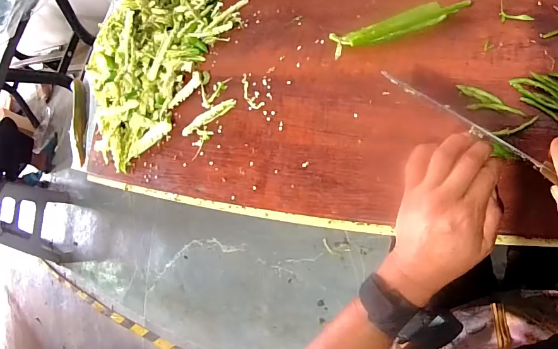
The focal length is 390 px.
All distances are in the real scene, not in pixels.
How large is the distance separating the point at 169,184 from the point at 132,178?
77 millimetres

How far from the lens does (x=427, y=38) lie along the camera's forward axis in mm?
375

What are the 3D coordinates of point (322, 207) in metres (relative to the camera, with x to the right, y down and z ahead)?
(0.043, 0.033, 0.394)

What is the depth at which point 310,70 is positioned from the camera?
0.430 metres

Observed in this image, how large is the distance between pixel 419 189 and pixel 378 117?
0.337 feet

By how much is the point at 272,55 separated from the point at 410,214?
0.846 feet

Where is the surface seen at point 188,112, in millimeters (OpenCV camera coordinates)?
(-123, -76, 498)

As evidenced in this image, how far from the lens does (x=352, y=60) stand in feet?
1.341

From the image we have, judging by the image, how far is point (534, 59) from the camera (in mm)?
315

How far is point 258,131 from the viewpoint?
44.6 cm

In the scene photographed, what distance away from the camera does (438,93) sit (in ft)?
1.170

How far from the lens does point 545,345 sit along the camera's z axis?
0.280 meters

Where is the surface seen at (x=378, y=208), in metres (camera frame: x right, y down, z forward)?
(0.096, 0.034, 0.367)

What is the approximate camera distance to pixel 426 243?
0.988ft

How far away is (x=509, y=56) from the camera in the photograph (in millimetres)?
328
